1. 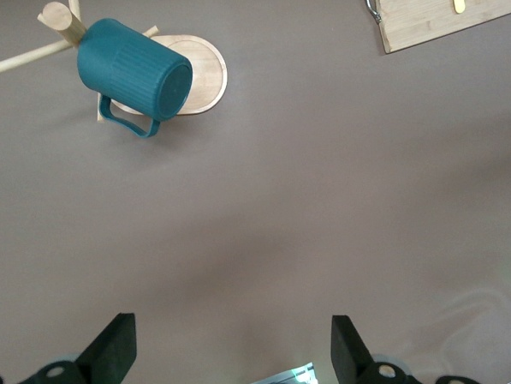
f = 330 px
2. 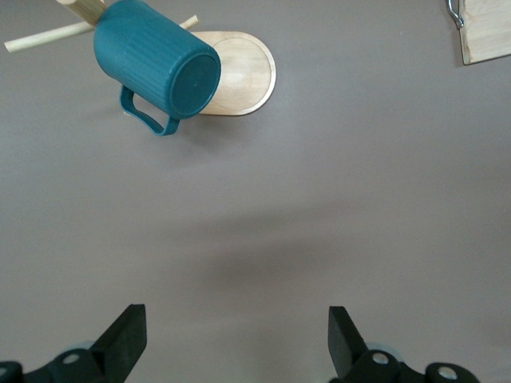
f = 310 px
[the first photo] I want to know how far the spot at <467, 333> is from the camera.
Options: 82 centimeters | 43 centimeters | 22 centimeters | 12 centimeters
82 centimeters
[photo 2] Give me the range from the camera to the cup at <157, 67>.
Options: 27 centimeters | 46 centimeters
27 centimeters
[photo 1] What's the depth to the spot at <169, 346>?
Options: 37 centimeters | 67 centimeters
67 centimeters
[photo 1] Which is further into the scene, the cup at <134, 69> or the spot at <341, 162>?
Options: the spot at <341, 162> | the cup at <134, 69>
the spot at <341, 162>
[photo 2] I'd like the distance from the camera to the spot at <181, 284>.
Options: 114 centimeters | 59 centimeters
59 centimeters
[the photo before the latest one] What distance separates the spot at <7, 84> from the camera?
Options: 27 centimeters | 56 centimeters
56 centimeters
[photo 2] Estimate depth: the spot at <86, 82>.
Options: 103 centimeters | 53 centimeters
53 centimeters
